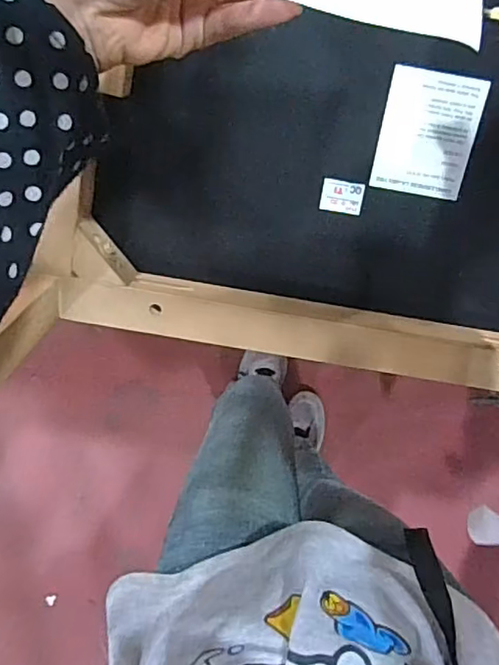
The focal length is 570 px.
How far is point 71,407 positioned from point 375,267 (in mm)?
1021

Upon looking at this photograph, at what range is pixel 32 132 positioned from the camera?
0.841ft

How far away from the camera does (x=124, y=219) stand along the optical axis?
1.542 feet

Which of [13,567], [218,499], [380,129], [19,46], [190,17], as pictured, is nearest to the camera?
[19,46]

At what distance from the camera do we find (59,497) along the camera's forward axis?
1.339 m

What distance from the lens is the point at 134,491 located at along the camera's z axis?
1.339 meters

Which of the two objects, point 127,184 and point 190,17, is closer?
point 190,17

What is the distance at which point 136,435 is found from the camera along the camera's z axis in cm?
134.1

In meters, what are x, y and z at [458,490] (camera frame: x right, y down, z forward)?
(0.471, 0.350, 1.271)

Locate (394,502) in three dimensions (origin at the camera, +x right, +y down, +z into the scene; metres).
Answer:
(0.334, 0.383, 1.308)

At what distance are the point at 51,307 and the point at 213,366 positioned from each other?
33.31 inches

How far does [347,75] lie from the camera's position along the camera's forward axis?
15.37 inches

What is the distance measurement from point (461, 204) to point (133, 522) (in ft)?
3.708

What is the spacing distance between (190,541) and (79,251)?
0.317 metres

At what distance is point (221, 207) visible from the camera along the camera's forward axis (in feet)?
1.520

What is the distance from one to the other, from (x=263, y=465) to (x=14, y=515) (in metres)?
0.853

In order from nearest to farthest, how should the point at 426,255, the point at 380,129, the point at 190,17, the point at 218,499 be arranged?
the point at 190,17, the point at 380,129, the point at 426,255, the point at 218,499

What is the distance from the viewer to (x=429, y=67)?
0.383 metres

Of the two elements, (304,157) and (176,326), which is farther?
(176,326)

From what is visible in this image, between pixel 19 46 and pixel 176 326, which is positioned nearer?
pixel 19 46

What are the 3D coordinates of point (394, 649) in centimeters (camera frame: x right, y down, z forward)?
(10.3, 22.2, 41.5)

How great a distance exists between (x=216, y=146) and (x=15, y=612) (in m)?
1.228

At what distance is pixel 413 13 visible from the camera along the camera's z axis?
25.3 centimetres
